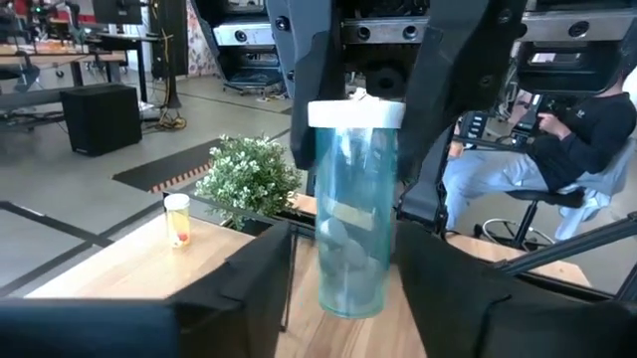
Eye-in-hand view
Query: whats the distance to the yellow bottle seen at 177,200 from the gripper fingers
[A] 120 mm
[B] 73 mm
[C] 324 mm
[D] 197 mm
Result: C
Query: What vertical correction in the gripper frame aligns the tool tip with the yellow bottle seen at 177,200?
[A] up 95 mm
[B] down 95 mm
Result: B
